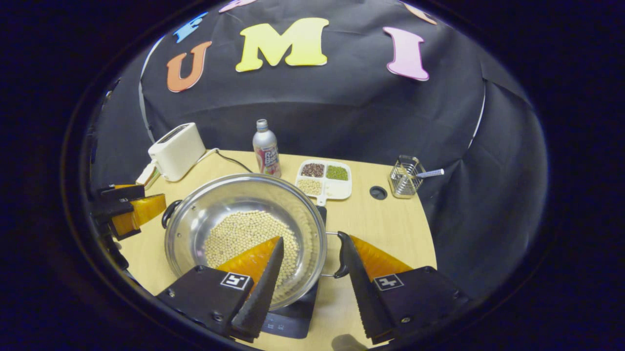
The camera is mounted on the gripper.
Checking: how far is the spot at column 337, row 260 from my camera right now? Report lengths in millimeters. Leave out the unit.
280

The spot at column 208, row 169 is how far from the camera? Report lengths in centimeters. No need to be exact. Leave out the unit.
51

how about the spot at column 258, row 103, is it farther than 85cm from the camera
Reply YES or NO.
NO.

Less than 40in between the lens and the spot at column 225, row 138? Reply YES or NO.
YES.

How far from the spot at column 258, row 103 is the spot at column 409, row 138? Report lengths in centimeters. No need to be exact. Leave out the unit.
61

